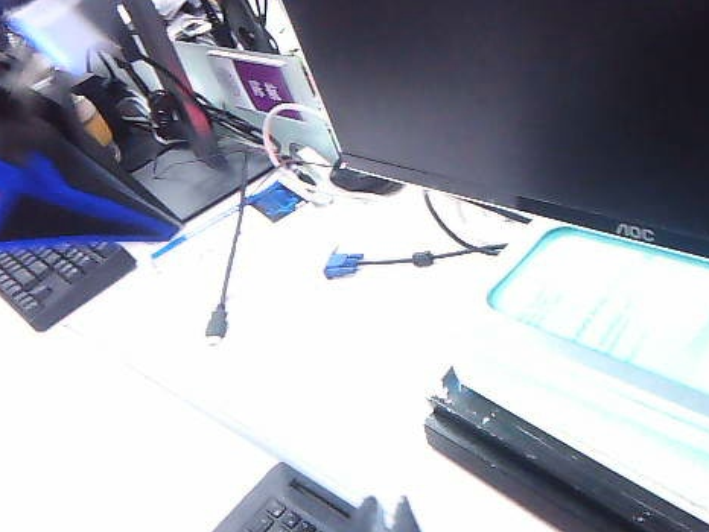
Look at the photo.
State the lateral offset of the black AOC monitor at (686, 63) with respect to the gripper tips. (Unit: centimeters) Right: 10.7 cm.
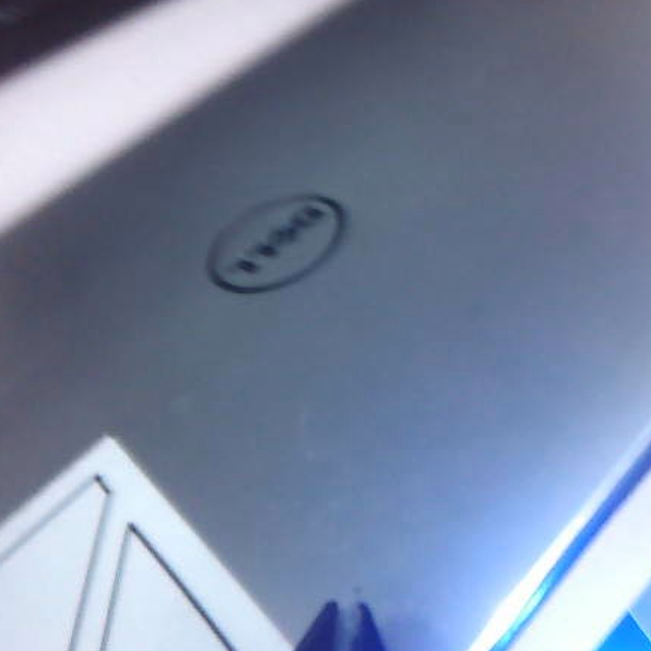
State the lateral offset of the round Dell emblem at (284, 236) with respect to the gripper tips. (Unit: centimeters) Left: 2.9 cm.
